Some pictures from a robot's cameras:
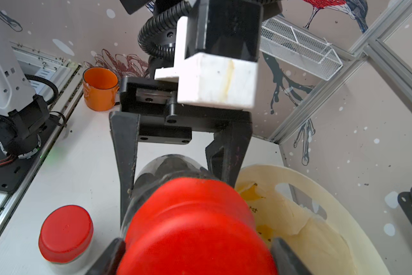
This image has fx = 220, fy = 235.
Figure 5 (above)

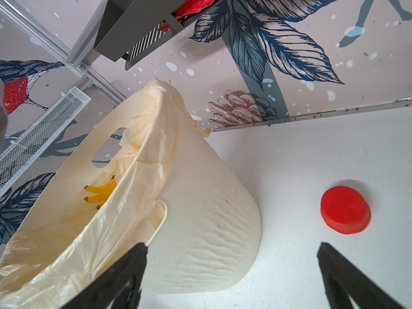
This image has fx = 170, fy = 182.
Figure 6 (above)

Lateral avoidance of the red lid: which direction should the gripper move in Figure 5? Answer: right
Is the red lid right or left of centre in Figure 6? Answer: right
